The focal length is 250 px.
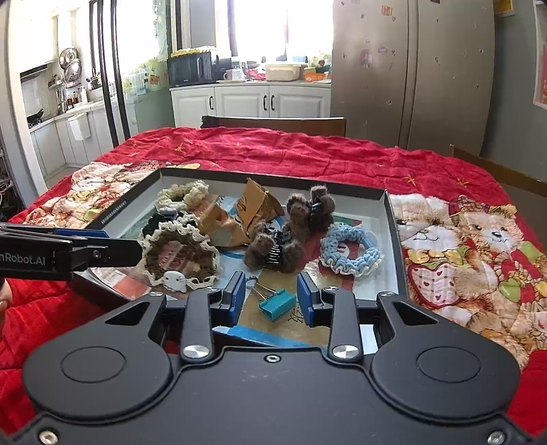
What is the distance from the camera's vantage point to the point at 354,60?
1.07m

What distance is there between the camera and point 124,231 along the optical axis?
27.8cm

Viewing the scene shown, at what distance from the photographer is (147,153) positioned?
509mm

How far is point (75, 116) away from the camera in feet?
6.82

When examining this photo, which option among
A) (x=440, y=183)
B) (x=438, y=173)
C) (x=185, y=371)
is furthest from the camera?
(x=438, y=173)

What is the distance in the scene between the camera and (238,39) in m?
1.89

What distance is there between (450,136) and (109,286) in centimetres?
149.4

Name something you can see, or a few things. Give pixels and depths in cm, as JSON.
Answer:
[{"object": "red bear-print tablecloth", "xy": [472, 253], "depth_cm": 23.5}, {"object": "tray", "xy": [392, 240], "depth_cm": 22.3}]

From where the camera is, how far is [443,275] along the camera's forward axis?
206mm

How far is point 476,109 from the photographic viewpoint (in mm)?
936

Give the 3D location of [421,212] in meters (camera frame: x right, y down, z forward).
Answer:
(0.201, -0.004, 0.302)

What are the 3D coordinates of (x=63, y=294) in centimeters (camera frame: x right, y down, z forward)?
(-22.8, 8.6, 19.9)

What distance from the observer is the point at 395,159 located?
17.79 inches

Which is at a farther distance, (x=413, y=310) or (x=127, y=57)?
(x=127, y=57)

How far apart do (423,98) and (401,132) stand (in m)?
0.23

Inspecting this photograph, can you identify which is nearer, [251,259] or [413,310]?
[413,310]

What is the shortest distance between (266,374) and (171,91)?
7.515 feet

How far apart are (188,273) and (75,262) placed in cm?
12.9
